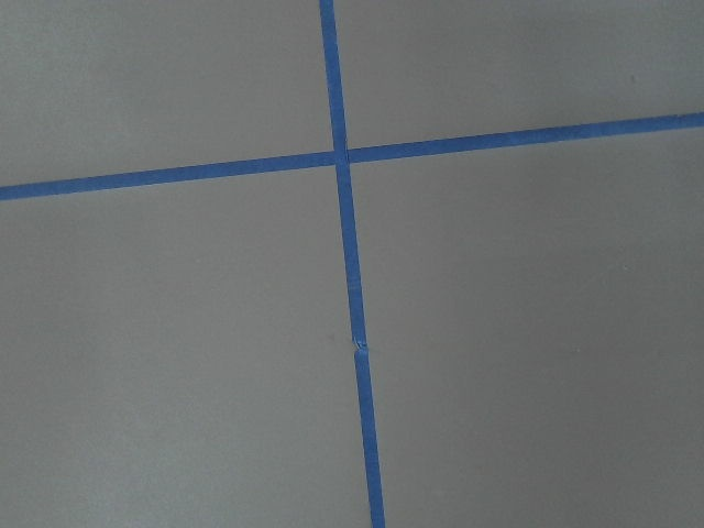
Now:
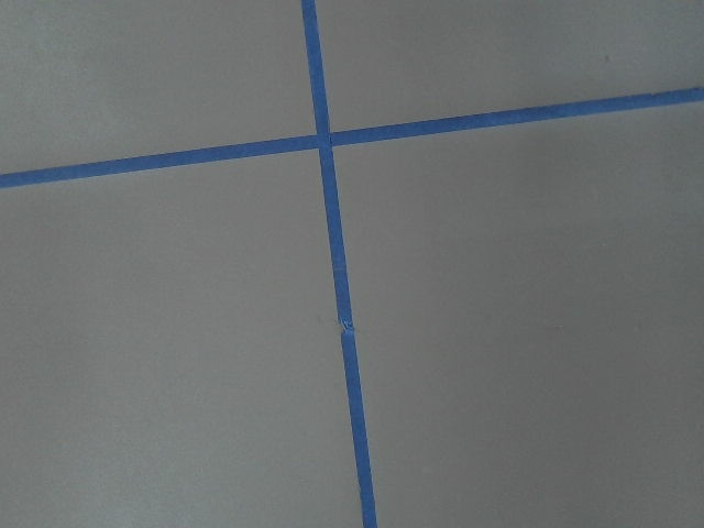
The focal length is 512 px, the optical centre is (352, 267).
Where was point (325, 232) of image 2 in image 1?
[340, 250]
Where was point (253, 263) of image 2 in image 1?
[267, 280]
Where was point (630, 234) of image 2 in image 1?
[652, 259]
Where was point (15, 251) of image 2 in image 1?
[27, 263]
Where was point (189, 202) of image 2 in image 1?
[203, 217]
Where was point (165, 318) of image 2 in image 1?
[177, 333]
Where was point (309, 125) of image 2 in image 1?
[326, 142]
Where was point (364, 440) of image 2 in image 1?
[376, 461]
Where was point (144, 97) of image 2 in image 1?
[159, 109]
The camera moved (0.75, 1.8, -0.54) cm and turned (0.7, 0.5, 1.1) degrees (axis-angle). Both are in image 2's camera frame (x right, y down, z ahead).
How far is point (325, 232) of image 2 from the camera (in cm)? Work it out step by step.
Same point in image 1: (340, 250)
Lens distortion: small
Without the rotation = (340, 250) rotated by (-0.7, -0.5, -1.1) degrees = (335, 257)
Disparity in y = 257 − 232 = 25 px
Pixels from centre = 257 − 267 = -10 px
Depth = (focal length × move down − pixels from centre × move ahead) / disparity = (512 × 1.8 − (-10) × (-0.54)) / 25 = (921.6 − 5.4) / 25 = 916.2 / 25 = 36.6 cm
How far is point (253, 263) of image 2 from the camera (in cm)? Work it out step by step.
Same point in image 1: (267, 280)
Lens distortion: small
Without the rotation = (267, 280) rotated by (-0.7, -0.5, -1.1) degrees = (263, 288)
Disparity in y = 288 − 263 = 25 px
Pixels from centre = 288 − 267 = 21 px
Depth = (focal length × move down − pixels from centre × move ahead) / disparity = (512 × 1.8 − 21 × (-0.54)) / 25 = (921.6 − (-11.34)) / 25 = 932.94 / 25 = 37.3 cm
